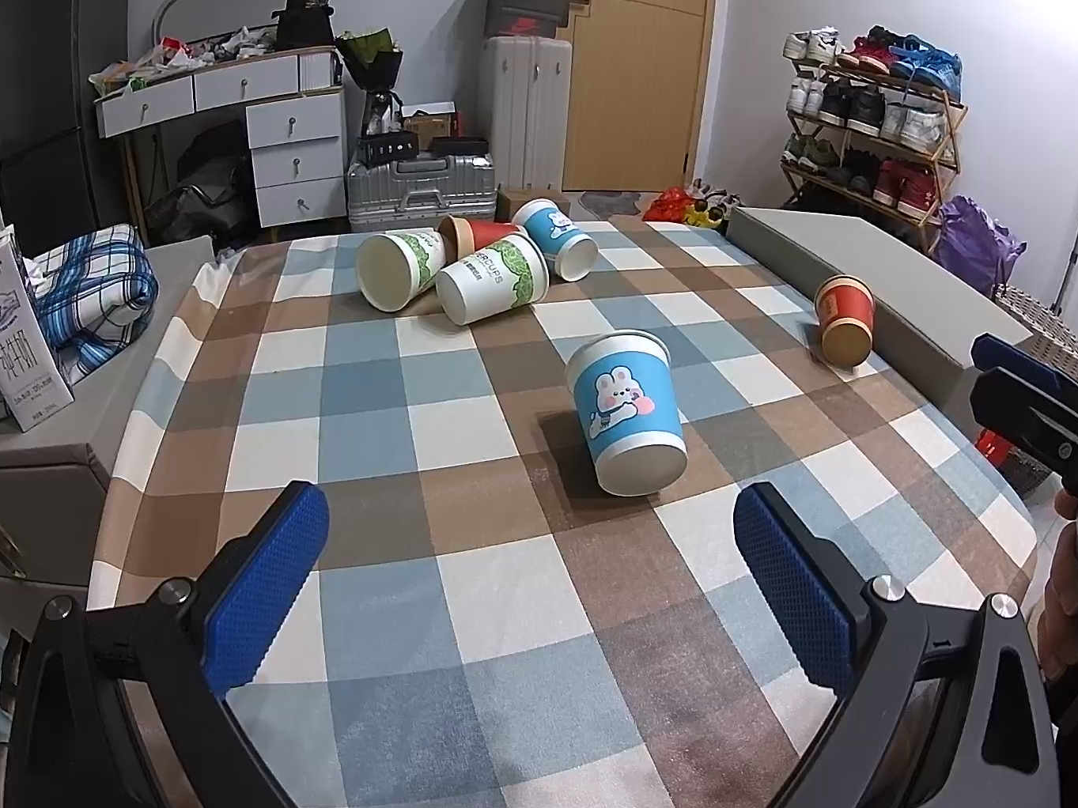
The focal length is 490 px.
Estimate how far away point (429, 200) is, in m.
1.45
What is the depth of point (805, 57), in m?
1.29
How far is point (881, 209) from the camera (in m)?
1.17
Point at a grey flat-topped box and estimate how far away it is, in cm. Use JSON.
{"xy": [928, 326], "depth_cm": 39.7}
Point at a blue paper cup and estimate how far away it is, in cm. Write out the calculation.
Position in the image: (616, 375)
Endpoints: (611, 334), (641, 495)
Size in the image = √((641 - 611)² + (495 - 334)²) = 164 px
Actual size ≈ 9.8 cm
Depth = focal length · actual size / size in the image = 490 · 9.8 / 164 = 29.3 cm
